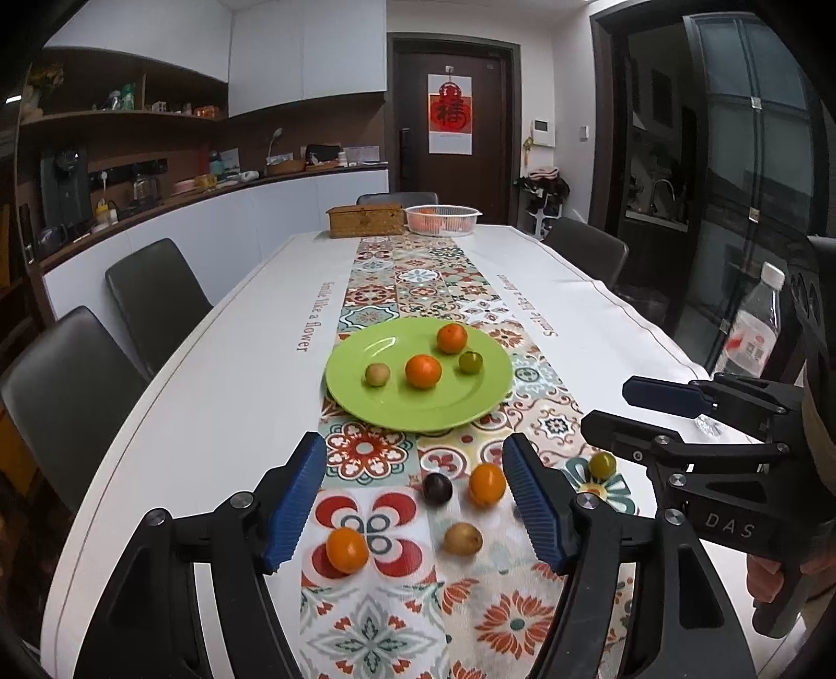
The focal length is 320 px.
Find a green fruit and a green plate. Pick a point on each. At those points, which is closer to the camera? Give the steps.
Green fruit: pixel (602, 464), depth ~ 24.3 cm
Green plate: pixel (361, 413), depth ~ 31.1 cm
Depths: 24.3 < 31.1
Answer: green fruit
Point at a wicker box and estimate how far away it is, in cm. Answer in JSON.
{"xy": [366, 220], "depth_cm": 100.1}
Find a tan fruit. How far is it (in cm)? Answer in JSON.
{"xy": [376, 375], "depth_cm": 35.3}
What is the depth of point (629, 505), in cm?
22.1
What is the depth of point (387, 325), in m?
0.458
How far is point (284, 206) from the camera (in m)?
1.763
